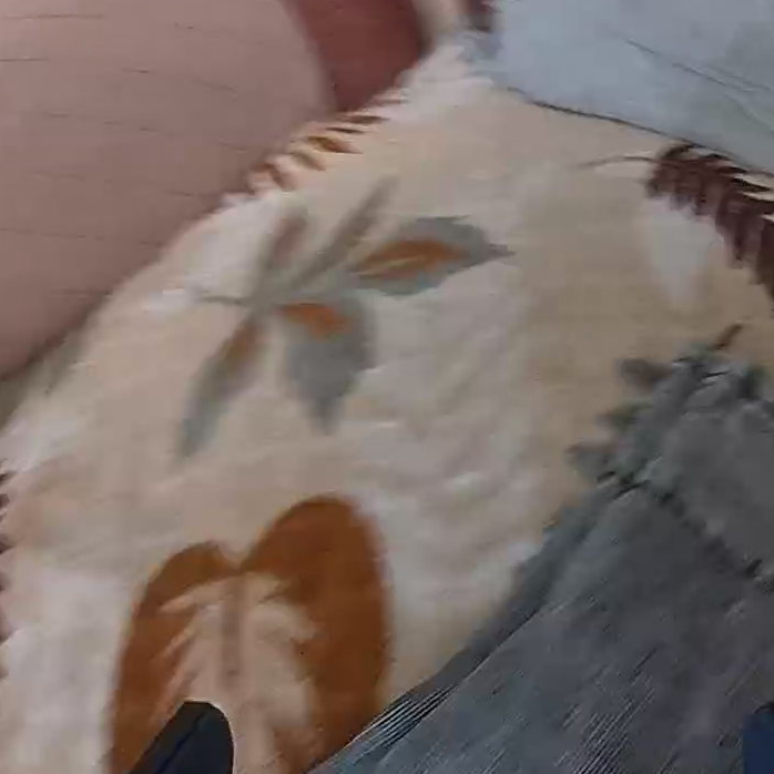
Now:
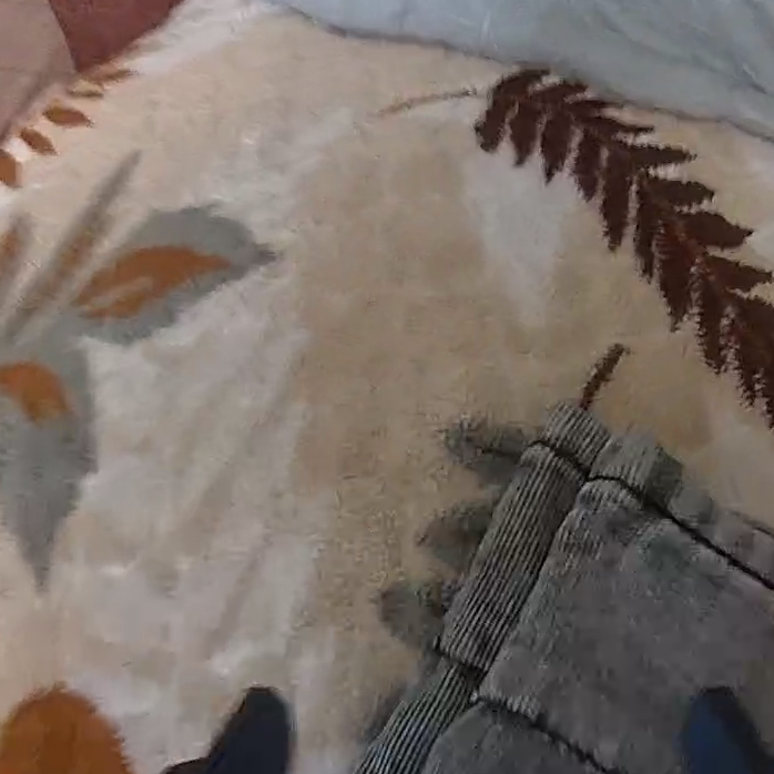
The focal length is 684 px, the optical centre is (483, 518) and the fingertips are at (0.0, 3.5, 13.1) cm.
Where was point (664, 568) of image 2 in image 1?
[752, 427]
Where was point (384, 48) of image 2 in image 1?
[575, 120]
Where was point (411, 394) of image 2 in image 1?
[598, 340]
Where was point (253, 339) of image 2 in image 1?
[491, 301]
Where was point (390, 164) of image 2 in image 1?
[584, 202]
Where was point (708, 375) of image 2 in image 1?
out of view
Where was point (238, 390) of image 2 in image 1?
[480, 329]
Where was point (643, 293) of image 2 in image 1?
[758, 294]
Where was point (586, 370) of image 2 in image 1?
[714, 336]
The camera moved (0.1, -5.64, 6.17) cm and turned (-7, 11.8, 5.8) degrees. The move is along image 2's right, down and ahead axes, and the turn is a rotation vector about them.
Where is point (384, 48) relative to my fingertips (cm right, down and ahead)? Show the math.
In image 1: (575, 120)
Lens distortion: too large to triangulate
Estimated depth ≈ 18.4 cm
Right of the camera ≈ -3.3 cm
Down from the camera ≈ -15.5 cm
Offset = (right, down, depth) - fingertips = (-3.3, -15.5, 18.4) - (0.0, 3.5, 13.1) = (-3.3, -19.0, 5.3) cm
Would the fingertips close on that exact spot? no
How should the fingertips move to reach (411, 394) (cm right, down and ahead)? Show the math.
In image 1: (598, 340)
Lens distortion: small
With the camera's turn undone = (598, 340) rotated by (7, -11.8, -5.8) degrees = (434, 246)
Parallax in y = 246 - 394 = -148 px
Pixels from centre = 246 - 518 = -272 px
Depth = (focal length · move down - pixels from centre · move ahead) / parallax = (684 · (-5.64) - (-272) · 6.17) / (-148) = (-3857.76 - (-1678.24)) / (-148) = -2179.52 / (-148) = 14.7 cm
Right of the camera = (x - centre x) · depth / focal length = (411 - 483) · 14.7 / 684 = -1.5 cm
Down from the camera = (y - centre y) · depth / focal length = (394 - 518) · 14.7 / 684 = -2.7 cm
Offset = (right, down, depth) - fingertips = (-1.5, -2.7, 14.7) - (0.0, 3.5, 13.1) = (-1.5, -6.2, 1.6) cm
Would the fingertips close on that exact spot? no
